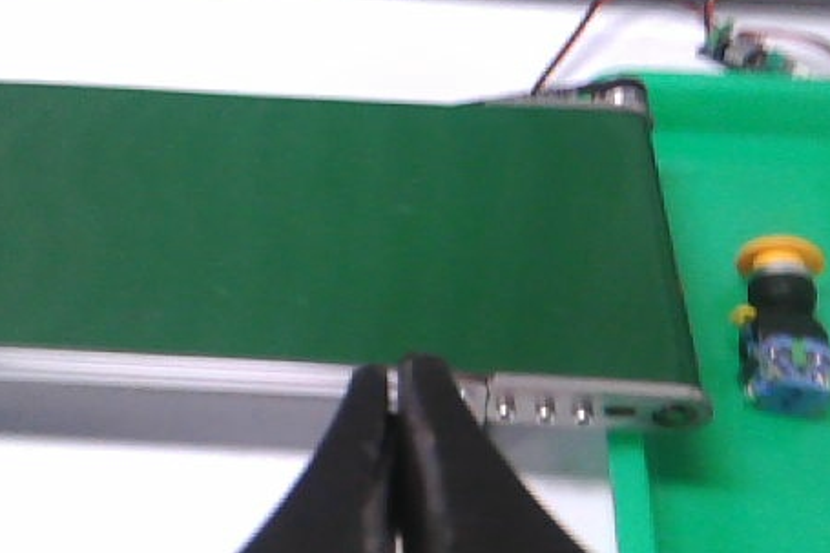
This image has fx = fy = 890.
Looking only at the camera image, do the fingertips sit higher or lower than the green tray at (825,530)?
The fingertips are higher in the camera image.
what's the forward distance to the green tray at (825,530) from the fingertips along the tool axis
6.8 in more.
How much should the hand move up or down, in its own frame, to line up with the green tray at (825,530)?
It's 6.7 in down in the gripper's frame.
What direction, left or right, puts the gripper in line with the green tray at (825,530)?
Confirmed: right.
